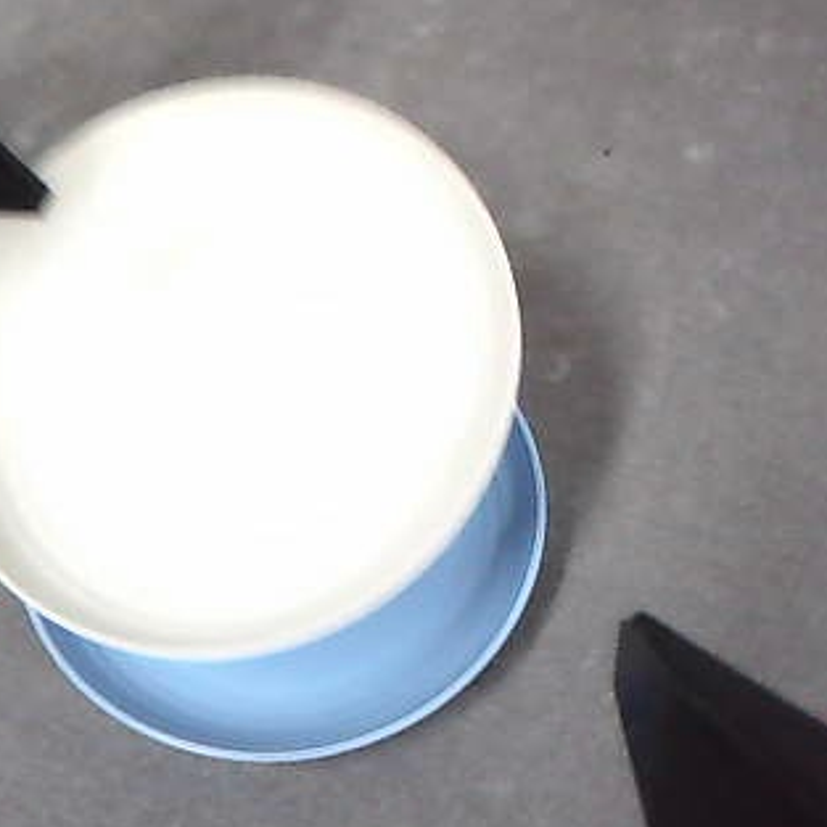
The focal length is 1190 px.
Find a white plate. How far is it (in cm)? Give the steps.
Location: (220, 381)
Edges: (9, 587), (442, 154)
Size in pixels = √((442 − 9)² + (587 − 154)²) = 612 px
Actual size ≈ 19.3 cm
Distance = focal length × actual size ÷ size in pixels = 1190 × 19.3 ÷ 612 = 37.5 cm
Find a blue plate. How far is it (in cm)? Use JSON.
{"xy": [321, 698], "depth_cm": 42.0}
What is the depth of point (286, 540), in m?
0.36
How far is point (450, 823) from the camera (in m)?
0.40
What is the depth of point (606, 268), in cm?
51.9
